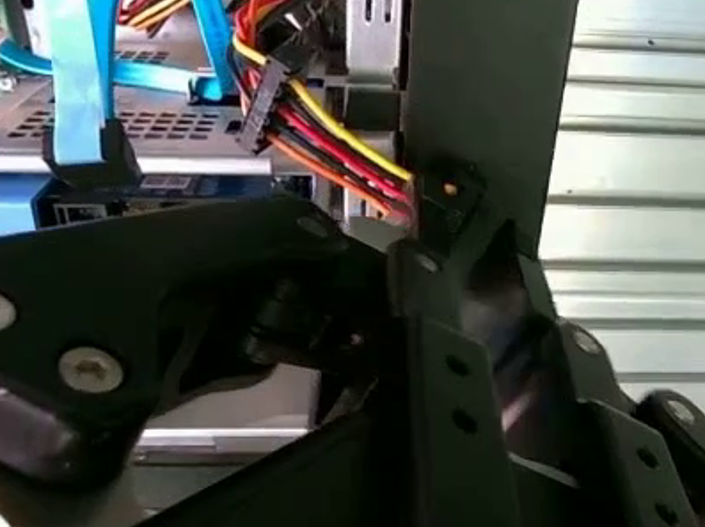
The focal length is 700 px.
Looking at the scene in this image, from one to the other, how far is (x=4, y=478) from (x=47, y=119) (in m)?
0.176

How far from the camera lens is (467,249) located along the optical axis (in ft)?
0.484

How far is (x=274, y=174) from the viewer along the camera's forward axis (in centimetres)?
19.5

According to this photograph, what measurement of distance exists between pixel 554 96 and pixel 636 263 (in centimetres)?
25.8

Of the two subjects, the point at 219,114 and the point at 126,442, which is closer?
the point at 126,442

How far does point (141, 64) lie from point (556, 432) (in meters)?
0.200

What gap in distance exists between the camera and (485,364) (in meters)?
0.097

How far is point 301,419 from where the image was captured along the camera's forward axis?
218 millimetres

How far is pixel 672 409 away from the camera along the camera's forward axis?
11.4 cm

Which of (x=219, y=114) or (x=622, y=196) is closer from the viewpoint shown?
(x=219, y=114)

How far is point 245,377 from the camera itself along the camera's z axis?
0.372ft

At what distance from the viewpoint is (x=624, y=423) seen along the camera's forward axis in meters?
0.099

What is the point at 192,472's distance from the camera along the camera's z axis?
0.213m

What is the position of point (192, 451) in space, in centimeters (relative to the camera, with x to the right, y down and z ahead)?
(-4.8, 5.7, 21.5)

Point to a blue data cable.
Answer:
(114, 55)

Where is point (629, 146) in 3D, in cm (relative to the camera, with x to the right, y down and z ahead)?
(14.0, -5.9, 34.8)

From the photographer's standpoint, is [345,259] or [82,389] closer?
[82,389]
